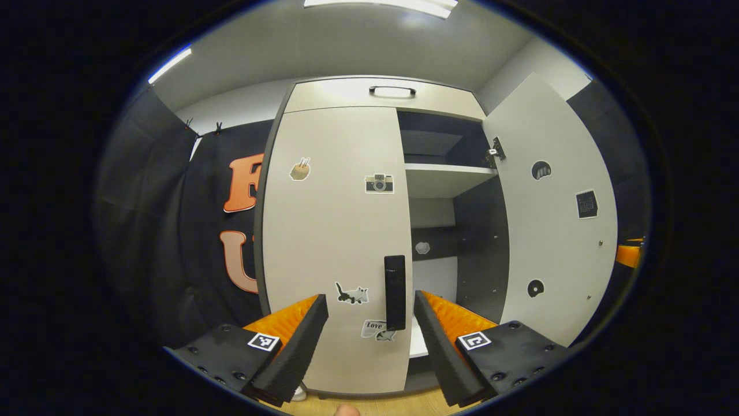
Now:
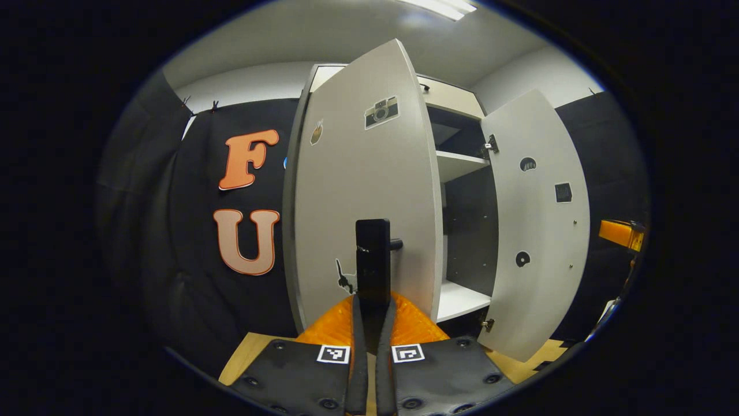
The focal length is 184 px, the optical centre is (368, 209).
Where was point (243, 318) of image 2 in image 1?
hidden
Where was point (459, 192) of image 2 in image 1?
[467, 208]
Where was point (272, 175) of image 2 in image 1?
hidden
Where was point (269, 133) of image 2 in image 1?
hidden
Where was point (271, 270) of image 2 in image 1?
hidden
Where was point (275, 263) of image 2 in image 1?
hidden
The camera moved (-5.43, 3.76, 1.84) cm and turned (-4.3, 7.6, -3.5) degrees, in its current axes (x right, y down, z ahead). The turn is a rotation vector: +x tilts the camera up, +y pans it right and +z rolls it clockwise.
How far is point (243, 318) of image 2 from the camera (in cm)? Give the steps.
Match in image 1: hidden, so can't triangulate
Estimated depth ~ 59.1 cm
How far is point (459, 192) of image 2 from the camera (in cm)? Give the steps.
Match in image 1: (467, 208)
Lens distortion: too large to triangulate
Estimated depth ~ 53.4 cm
